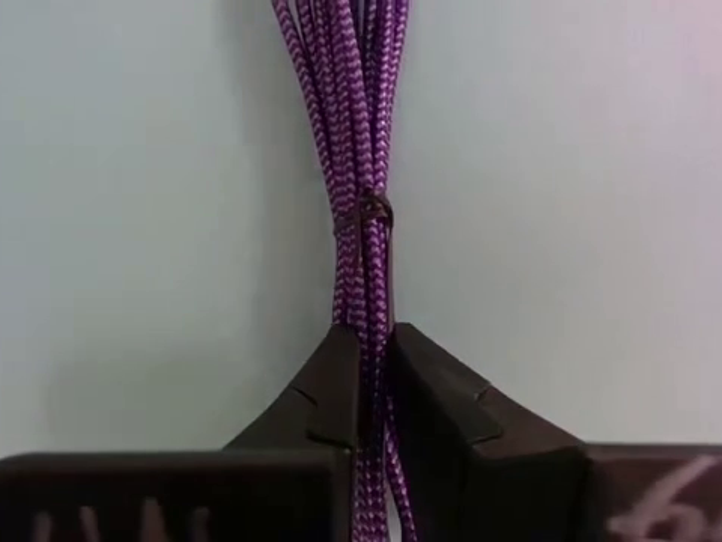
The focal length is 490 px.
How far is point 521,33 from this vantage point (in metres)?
0.136

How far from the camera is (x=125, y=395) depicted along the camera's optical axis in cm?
11.9

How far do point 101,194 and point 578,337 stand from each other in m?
0.130

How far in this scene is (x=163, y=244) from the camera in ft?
0.400

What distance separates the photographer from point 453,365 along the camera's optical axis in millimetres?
85

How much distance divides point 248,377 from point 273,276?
0.026m

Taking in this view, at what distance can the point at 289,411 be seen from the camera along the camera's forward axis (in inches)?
2.62

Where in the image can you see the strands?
[372,213]

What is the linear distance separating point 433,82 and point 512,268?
5.4 cm

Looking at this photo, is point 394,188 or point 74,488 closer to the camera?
point 74,488

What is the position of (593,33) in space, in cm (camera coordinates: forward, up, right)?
(13.8, 6.6, 6.5)

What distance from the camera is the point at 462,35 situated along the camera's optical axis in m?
0.134

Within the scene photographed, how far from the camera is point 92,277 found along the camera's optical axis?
0.120m

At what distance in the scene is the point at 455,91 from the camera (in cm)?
13.3

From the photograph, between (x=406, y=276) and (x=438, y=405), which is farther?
(x=406, y=276)

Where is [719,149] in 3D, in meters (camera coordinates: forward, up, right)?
(0.141, 0.034, 0.100)

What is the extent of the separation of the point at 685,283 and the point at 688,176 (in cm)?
3.0
